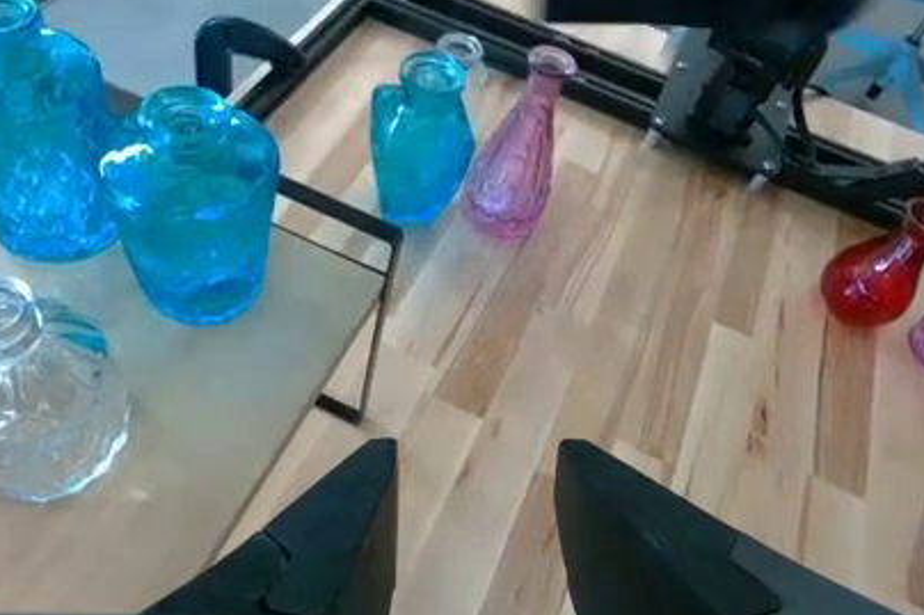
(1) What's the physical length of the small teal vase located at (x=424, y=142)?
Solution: Roughly 127mm.
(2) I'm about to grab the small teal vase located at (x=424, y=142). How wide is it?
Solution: I'd put it at 74mm.
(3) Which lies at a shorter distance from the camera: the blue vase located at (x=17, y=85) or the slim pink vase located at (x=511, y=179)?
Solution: The blue vase, by the look of it.
